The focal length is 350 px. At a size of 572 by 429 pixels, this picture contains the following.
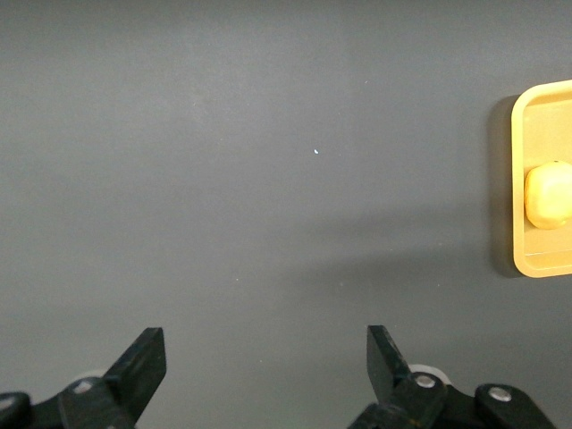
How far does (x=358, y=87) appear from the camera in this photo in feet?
1.53

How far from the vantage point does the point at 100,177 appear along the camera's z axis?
0.50 metres

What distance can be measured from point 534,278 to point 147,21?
66.0cm

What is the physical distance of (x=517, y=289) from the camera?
20.40 inches

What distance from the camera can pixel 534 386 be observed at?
0.55 meters

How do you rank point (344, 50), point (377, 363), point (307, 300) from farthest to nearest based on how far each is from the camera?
point (307, 300) → point (344, 50) → point (377, 363)

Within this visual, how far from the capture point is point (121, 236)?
20.34 inches

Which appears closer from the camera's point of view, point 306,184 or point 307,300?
point 306,184

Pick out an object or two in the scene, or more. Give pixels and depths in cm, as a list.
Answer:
- potato [550,196]: 44.0 cm

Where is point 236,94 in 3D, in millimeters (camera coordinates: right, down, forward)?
(-71, -169, 471)

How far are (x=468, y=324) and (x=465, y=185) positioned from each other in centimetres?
21.8

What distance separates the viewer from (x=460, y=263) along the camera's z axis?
51.2 centimetres

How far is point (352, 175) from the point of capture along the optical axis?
19.29 inches

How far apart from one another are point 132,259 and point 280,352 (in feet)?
0.89

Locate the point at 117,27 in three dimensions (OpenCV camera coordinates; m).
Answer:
(-0.229, -0.255, 0.458)

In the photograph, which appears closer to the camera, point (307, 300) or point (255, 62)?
point (255, 62)

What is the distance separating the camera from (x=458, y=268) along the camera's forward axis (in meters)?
0.51

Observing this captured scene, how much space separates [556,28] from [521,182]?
201 millimetres
